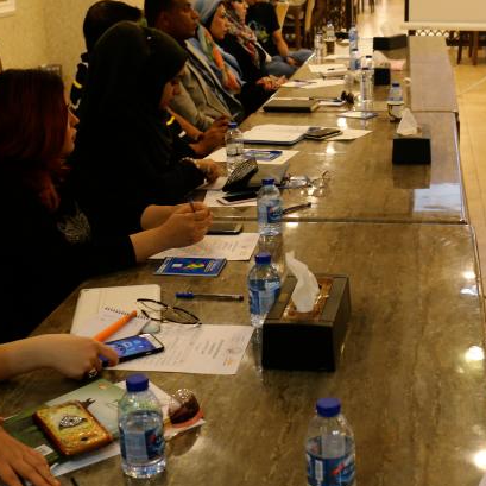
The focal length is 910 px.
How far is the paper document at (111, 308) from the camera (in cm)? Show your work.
Edge pixels: (71, 322), (158, 316)
Real span ≈ 18.5 cm
Apparent span = sqrt((158 - 71)^2 + (322 - 316)^2) = 87 px
Distance = focal length * real span / apparent span = 910 * 18.5 / 87 = 193.5 cm
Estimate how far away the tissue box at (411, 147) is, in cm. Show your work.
Edge pixels: (391, 149), (431, 149)
Real span ≈ 12.9 cm
Apparent span = 431 - 391 = 40 px
Distance = focal length * real span / apparent span = 910 * 12.9 / 40 = 293.5 cm
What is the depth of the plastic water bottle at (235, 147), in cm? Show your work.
Edge pixels: (232, 122), (233, 168)
Real span ≈ 15.9 cm
Apparent span = sqrt((233 - 232)^2 + (168 - 122)^2) = 46 px
Distance = focal length * real span / apparent span = 910 * 15.9 / 46 = 314.5 cm
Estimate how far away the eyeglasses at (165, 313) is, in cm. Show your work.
Edge pixels: (140, 305), (201, 322)
Real span ≈ 12.9 cm
Apparent span = sqrt((201 - 140)^2 + (322 - 305)^2) = 63 px
Distance = focal length * real span / apparent span = 910 * 12.9 / 63 = 186.3 cm
